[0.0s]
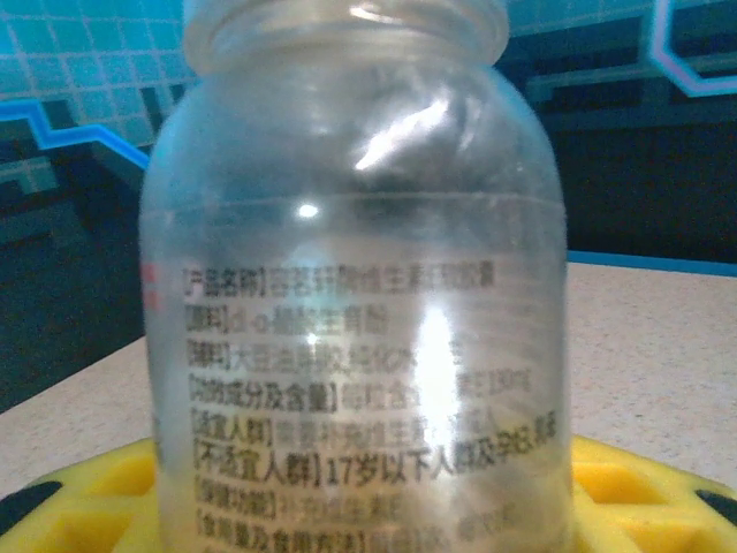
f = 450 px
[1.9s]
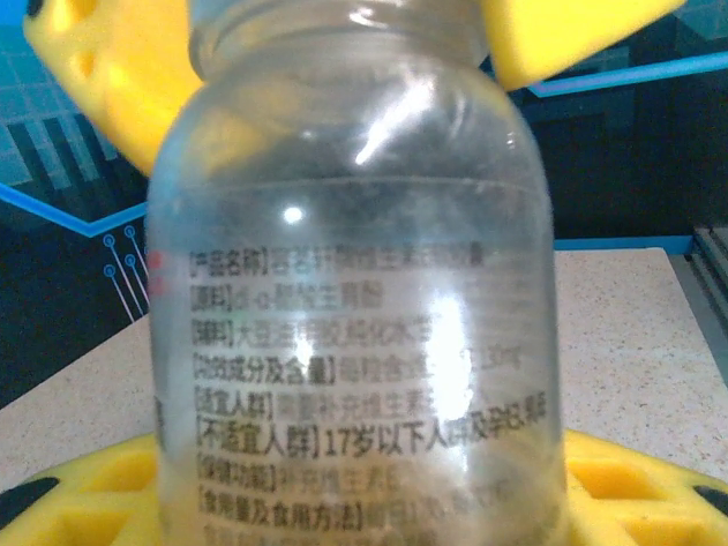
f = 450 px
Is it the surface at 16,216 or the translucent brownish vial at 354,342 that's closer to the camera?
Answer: translucent brownish vial at 354,342
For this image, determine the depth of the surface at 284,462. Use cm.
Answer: 4.6
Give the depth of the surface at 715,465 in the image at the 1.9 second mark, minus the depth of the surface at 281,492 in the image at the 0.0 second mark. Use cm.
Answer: 23.2
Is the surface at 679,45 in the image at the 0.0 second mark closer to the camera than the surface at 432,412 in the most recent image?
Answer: Nope
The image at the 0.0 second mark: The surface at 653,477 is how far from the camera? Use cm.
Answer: 6.3
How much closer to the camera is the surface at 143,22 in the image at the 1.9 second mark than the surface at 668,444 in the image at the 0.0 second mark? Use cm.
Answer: 23.9
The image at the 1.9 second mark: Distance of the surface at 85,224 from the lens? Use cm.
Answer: 60.9
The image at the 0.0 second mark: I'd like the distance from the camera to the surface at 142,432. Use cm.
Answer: 40.6
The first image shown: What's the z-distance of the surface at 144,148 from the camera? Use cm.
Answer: 56.3
